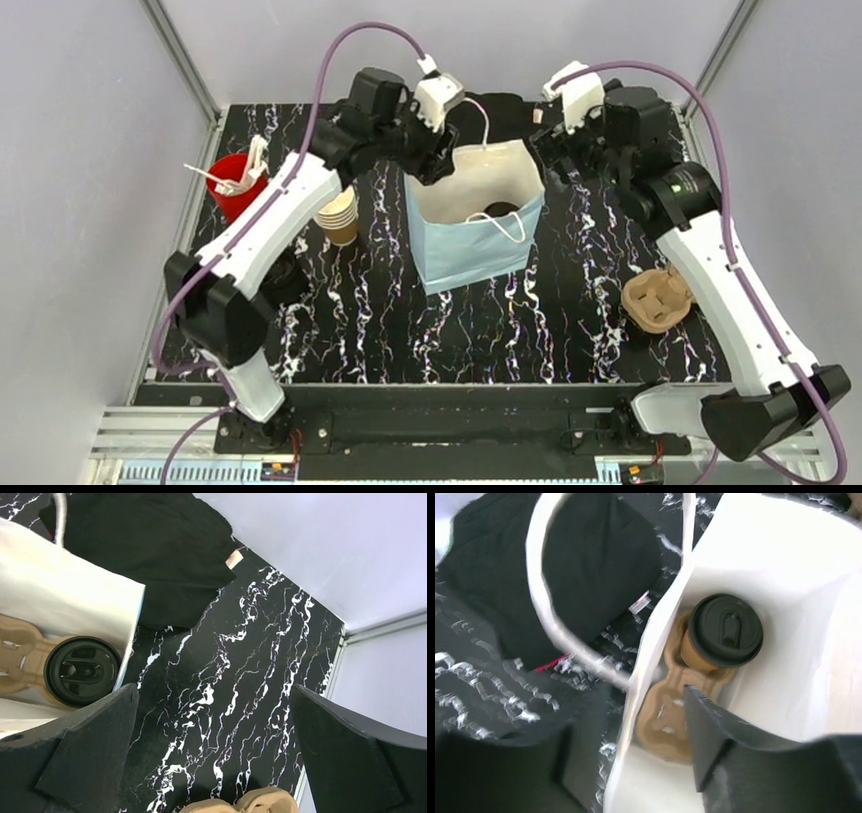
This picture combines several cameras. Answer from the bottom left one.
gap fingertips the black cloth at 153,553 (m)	0.374
